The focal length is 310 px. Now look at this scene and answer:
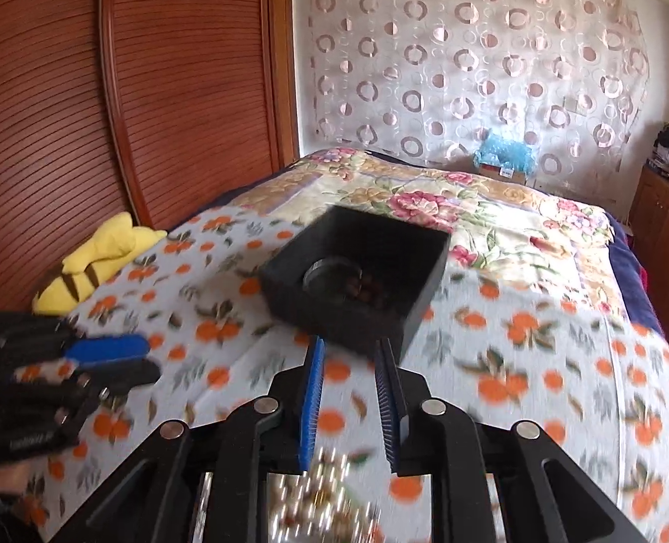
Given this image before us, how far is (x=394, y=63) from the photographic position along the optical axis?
1629 mm

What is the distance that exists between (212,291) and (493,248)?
0.789 m

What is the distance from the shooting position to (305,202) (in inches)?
40.90

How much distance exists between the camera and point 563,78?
1.159 m

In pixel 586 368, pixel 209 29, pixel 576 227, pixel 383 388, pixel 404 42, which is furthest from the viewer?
pixel 404 42

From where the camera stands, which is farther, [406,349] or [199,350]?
[199,350]

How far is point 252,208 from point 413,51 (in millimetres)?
1506

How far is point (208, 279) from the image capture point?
32.8 cm

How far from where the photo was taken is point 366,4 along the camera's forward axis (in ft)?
4.709

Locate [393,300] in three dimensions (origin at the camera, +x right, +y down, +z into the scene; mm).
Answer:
(52, 25, 268)

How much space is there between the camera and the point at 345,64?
1770mm

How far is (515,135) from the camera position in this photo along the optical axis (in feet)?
5.124

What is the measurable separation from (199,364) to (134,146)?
807 millimetres

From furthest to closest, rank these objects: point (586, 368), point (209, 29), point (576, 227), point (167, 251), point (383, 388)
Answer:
point (576, 227) → point (209, 29) → point (167, 251) → point (586, 368) → point (383, 388)

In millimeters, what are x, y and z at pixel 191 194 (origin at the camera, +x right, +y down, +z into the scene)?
(-504, -268, 985)

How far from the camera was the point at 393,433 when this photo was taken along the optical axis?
0.238 ft

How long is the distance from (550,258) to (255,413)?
96.5cm

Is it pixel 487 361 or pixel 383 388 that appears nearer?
pixel 383 388

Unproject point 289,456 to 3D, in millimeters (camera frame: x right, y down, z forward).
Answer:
(-12, 45, 66)

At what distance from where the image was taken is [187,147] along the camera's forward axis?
0.900 m

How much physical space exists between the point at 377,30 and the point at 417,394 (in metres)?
2.156

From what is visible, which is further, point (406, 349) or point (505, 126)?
point (505, 126)

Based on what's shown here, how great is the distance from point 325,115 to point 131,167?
1672 mm
